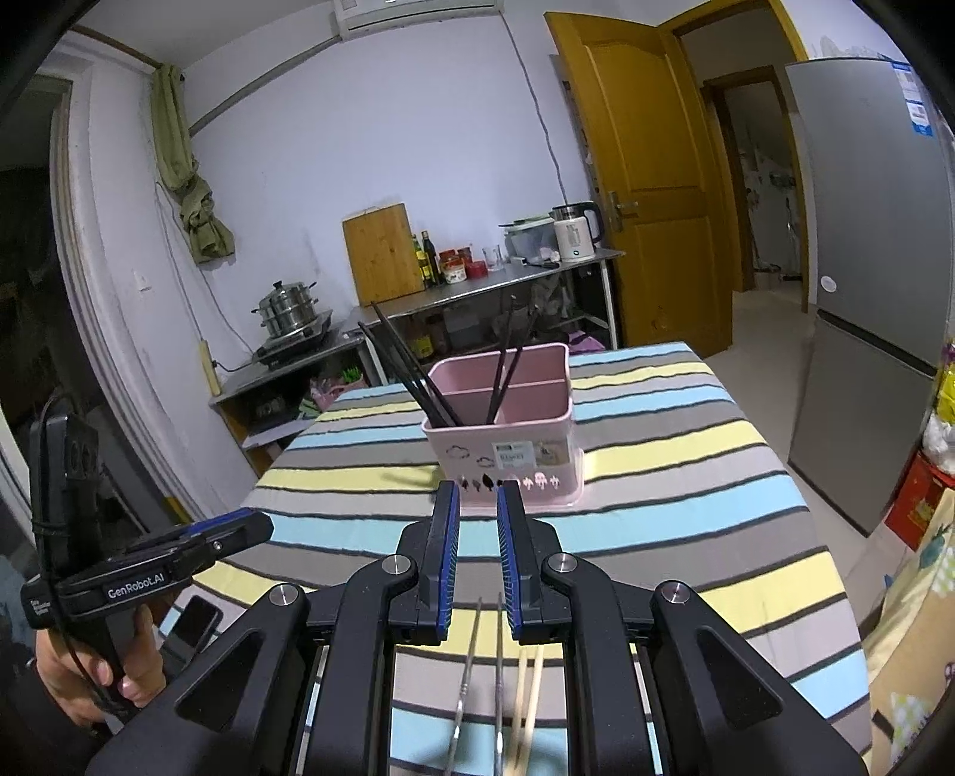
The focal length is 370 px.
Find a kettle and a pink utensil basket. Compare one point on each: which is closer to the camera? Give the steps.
Kettle: pixel (575, 235), depth ≈ 130.9 cm
Pink utensil basket: pixel (529, 446), depth ≈ 33.3 cm
Compare the depths: 33.3 < 130.9
Closer to the camera: pink utensil basket
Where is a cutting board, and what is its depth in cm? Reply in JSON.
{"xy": [379, 243], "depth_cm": 155.2}
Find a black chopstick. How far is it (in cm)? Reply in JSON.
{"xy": [403, 348], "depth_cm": 37.1}
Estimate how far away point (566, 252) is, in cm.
136.5
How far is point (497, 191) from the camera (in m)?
1.584
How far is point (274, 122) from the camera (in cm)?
120.5
